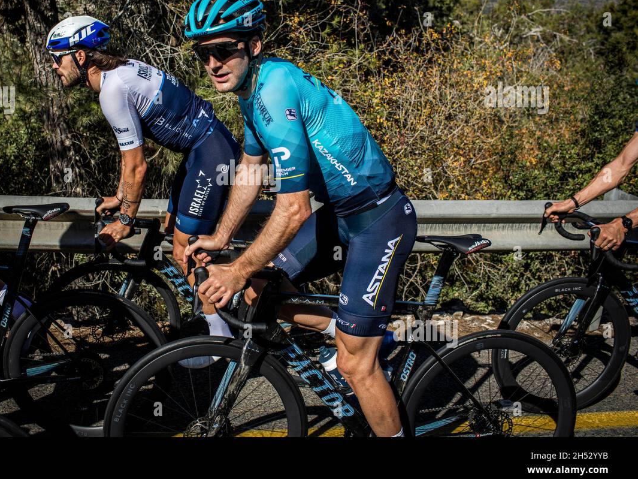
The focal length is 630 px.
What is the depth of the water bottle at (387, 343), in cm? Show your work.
Endpoints: (391, 330), (381, 360)
Physical size ≈ 16.1 cm
Size in pixels = √((391 − 381)² + (360 − 330)²) = 32 px
Distance = focal length × physical size / size in pixels = 630 × 16.1 / 32 = 317.0 cm
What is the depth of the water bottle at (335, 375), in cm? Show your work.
Endpoints: (327, 346), (347, 395)
Physical size ≈ 27.2 cm
Size in pixels = √((347 − 327)² + (395 − 346)²) = 53 px
Distance = focal length × physical size / size in pixels = 630 × 27.2 / 53 = 323.3 cm
